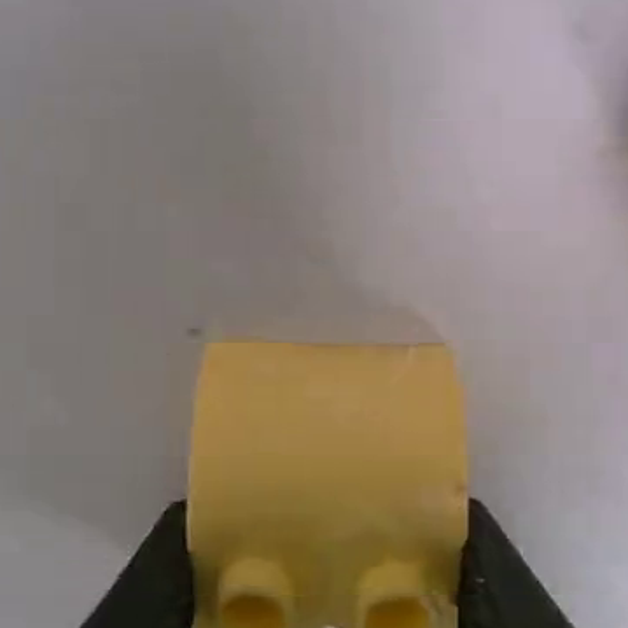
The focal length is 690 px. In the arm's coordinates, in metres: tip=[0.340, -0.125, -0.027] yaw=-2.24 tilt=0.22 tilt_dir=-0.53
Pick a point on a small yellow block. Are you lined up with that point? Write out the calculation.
Small yellow block: at (327, 427)
Going straight down, the gripper lands at: (324, 541)
Gap right in the picture ≈ 0.001 m
Gap up in the picture ≈ 0.023 m
Picture right, in the arm's axes = (cos(yaw), sin(yaw)) = (cos(-2.24), sin(-2.24)) = (-0.620, -0.784)
Picture up, in the arm's axes = (-sin(yaw), cos(yaw)) = (0.784, -0.620)
Move = gap right × picture right + gap up × picture up = 0.001 × (-0.620, -0.784) + 0.023 × (0.784, -0.620) = (0.017, -0.015) m
Target = tip + move = (0.340, -0.125) + (0.017, -0.015) = (0.357, -0.140) m
Distance to move = √(0.017² + (-0.015)²) = 0.023 m
Lined up (within 0.02 m)? 0.023 ≥ 0.02, so no
